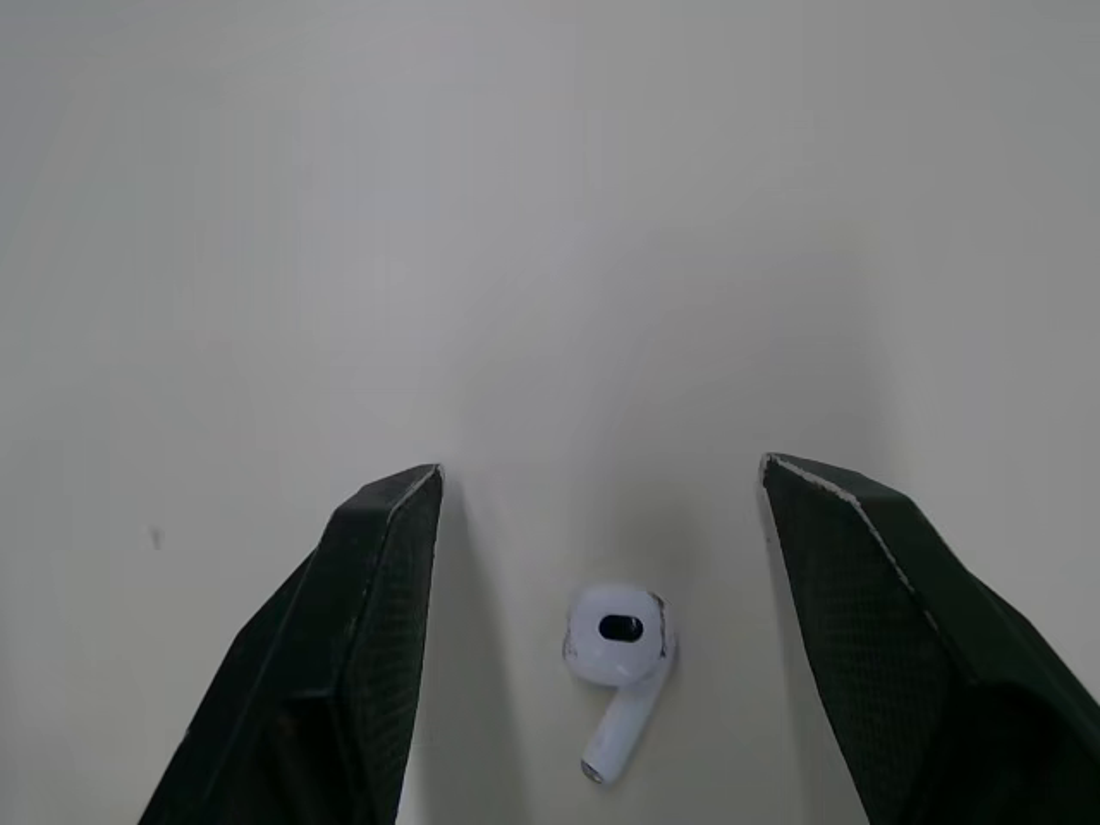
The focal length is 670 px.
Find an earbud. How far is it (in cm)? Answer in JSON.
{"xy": [621, 636], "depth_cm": 10.0}
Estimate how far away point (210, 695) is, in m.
0.062
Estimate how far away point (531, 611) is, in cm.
10.5
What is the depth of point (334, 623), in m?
0.065
